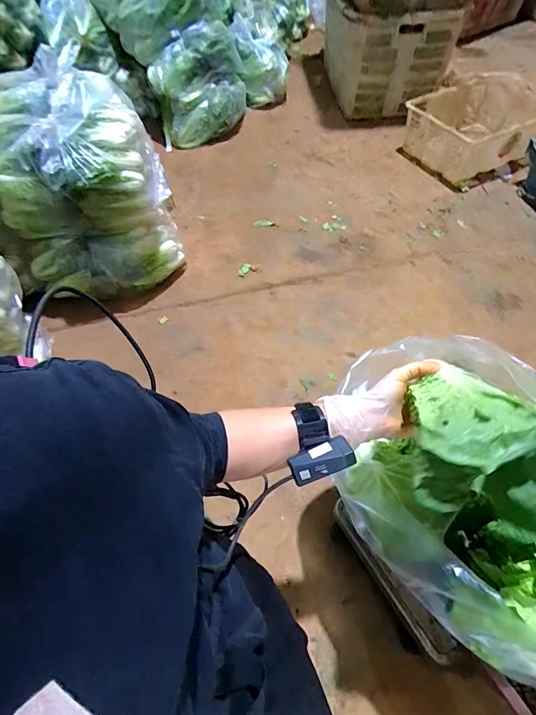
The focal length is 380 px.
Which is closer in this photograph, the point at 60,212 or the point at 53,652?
the point at 53,652

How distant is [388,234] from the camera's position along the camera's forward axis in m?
1.371

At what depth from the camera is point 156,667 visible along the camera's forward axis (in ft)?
0.565

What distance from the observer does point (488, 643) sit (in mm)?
430

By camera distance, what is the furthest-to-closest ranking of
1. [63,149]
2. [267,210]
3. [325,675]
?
[267,210], [63,149], [325,675]

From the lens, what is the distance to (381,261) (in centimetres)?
131.6

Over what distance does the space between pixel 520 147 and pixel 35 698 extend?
200.1cm

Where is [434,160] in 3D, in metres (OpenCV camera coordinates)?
(0.693, -0.820, 1.653)

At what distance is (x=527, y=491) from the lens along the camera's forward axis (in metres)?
0.354

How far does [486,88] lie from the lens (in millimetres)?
1713

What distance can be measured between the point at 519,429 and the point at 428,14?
1.937 meters

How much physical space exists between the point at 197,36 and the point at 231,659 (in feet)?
6.651

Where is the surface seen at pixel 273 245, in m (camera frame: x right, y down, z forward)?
(0.018, -0.380, 1.320)

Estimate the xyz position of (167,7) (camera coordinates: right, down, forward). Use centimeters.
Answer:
(-44.0, -151.0, 172.0)

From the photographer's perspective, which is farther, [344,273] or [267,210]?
[267,210]

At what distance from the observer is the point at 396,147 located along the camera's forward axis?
164.3cm

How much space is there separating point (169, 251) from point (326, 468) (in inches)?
36.30

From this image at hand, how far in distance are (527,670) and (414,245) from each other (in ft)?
3.950

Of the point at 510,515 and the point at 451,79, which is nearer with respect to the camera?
the point at 510,515

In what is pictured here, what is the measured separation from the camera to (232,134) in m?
1.826

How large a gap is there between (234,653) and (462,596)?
27.4cm

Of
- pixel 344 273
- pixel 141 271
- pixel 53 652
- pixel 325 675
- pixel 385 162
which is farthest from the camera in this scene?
pixel 385 162

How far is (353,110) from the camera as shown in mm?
1806
